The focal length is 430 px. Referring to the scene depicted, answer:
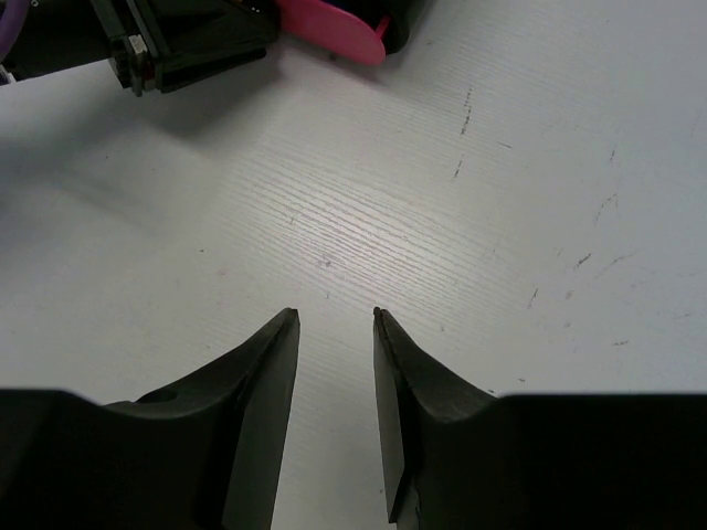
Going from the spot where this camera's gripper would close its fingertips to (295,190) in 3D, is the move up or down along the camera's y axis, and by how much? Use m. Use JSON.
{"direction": "up", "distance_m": 0.075}

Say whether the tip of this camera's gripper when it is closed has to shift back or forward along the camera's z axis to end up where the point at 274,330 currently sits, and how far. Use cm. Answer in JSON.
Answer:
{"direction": "back", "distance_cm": 2.9}

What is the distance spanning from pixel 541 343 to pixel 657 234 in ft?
0.367

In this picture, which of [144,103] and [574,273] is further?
[144,103]

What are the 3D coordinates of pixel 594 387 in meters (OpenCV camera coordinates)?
(0.160, 0.077, 0.285)

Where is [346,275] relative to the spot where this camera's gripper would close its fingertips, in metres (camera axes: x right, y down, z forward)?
(0.001, -0.014, 0.155)

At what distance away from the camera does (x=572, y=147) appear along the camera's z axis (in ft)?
1.007

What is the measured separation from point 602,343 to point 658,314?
0.044m

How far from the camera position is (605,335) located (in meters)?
0.289

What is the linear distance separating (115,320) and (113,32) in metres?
0.187

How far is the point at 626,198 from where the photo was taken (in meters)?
0.300

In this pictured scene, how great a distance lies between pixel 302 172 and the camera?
0.316m

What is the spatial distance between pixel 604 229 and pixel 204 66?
0.984ft

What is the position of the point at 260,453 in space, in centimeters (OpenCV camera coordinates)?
(-2.0, 3.9, 9.2)

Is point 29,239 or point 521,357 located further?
point 29,239

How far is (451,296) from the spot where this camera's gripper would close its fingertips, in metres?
0.166

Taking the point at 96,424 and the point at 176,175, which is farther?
the point at 176,175

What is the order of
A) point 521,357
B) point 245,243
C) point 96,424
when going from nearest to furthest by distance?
point 96,424
point 521,357
point 245,243

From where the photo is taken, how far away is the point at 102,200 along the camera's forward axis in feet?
1.056

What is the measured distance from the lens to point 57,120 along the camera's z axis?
0.333m

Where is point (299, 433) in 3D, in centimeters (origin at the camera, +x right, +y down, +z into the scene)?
(-3.6, 10.9, 29.2)

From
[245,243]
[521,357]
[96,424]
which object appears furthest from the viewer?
[245,243]

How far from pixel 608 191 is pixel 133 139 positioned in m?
0.351

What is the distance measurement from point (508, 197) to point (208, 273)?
0.221 metres

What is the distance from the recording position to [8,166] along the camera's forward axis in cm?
33.0

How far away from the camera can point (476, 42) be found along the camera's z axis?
12.64 inches

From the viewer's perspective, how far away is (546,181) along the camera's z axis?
0.999ft
